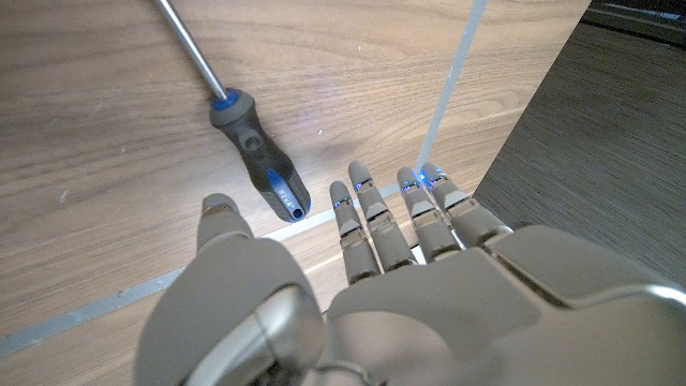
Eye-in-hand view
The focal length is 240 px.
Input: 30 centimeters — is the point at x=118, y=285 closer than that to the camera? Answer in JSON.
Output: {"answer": true}
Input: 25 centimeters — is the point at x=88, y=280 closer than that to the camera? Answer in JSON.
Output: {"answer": true}
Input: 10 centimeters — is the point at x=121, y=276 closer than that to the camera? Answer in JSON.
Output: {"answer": false}
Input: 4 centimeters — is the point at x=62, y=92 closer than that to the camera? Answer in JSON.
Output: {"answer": false}
